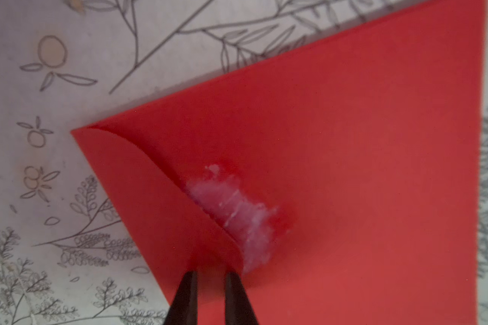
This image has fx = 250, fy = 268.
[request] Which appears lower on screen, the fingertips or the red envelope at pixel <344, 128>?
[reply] the fingertips
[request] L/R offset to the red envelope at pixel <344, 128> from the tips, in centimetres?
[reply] 3.5 to the right
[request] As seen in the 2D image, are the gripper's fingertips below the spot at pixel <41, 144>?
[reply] yes
